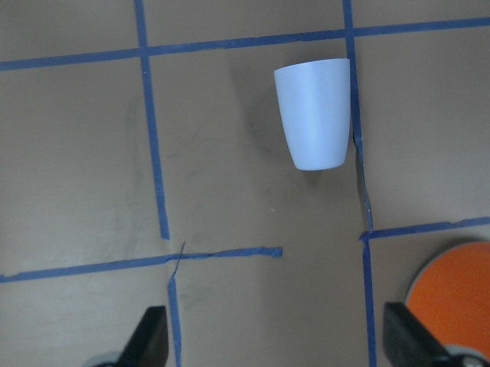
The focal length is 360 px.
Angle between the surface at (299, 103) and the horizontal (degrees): 36 deg
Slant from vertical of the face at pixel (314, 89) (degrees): 75 deg
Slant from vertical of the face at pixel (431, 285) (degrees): 88 deg
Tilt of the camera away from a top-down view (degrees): 6 deg
